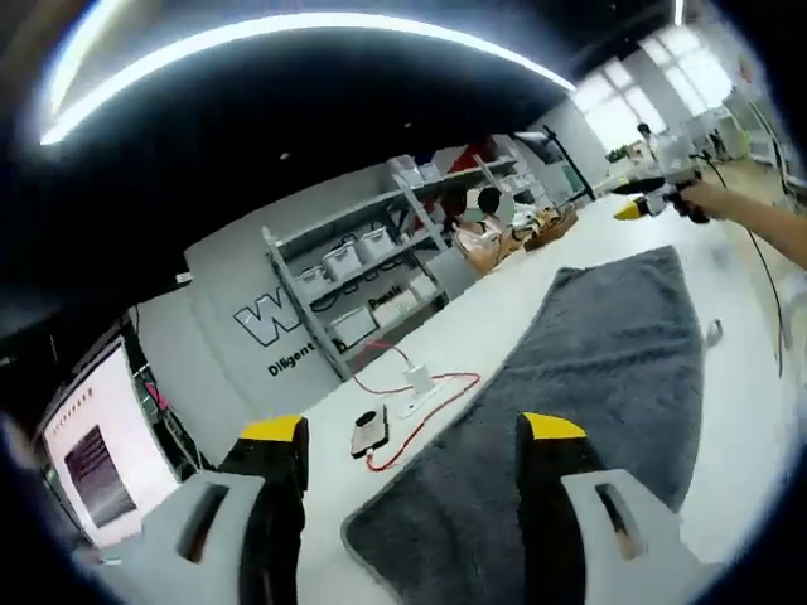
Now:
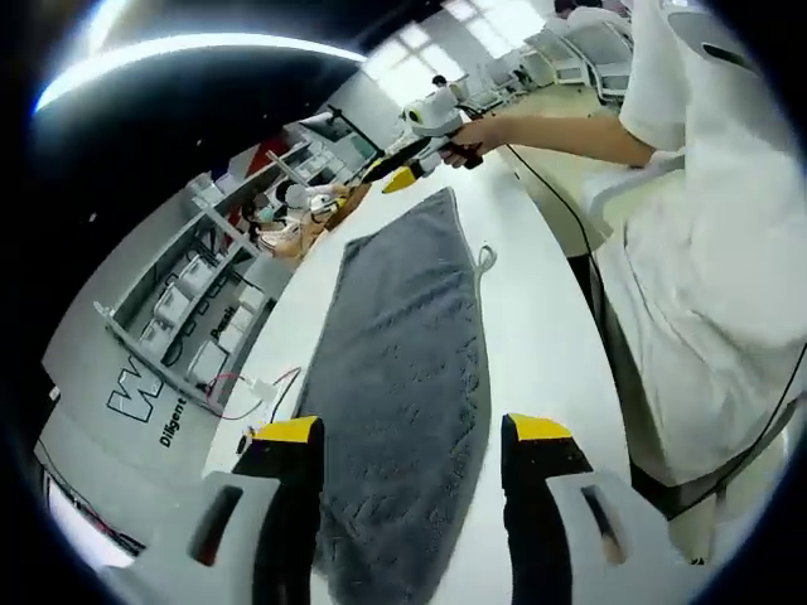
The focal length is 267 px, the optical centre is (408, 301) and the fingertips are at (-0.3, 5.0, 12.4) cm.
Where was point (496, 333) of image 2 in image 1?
[713, 413]
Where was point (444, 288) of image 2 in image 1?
[671, 350]
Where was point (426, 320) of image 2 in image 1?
[647, 378]
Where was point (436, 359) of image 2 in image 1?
[653, 422]
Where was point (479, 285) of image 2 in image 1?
[704, 359]
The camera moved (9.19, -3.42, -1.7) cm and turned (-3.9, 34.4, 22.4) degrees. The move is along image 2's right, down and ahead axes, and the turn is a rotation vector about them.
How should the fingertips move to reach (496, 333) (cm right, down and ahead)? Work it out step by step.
In image 1: (713, 413)
Lens distortion: too large to triangulate
Depth ≈ 24.1 cm
Right of the camera ≈ 8.3 cm
Down from the camera ≈ 3.0 cm
Offset = (right, down, depth) - fingertips = (8.3, 3.0, 24.1) - (-0.3, 5.0, 12.4) = (8.6, -2.0, 11.7) cm
Between the fingers? no
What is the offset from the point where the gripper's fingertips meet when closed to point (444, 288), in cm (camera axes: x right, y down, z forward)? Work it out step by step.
In image 1: (671, 350)
Lens distortion: too large to triangulate
Depth ≈ 33.4 cm
Right of the camera = (x - centre x) · depth / focal length = (444 - 408) · 33.4 / 267 = 4.5 cm
Down from the camera = (y - centre y) · depth / focal length = (288 - 301) · 33.4 / 267 = -1.6 cm
Offset = (right, down, depth) - fingertips = (4.5, -1.6, 33.4) - (-0.3, 5.0, 12.4) = (4.8, -6.6, 21.0) cm
Between the fingers? no
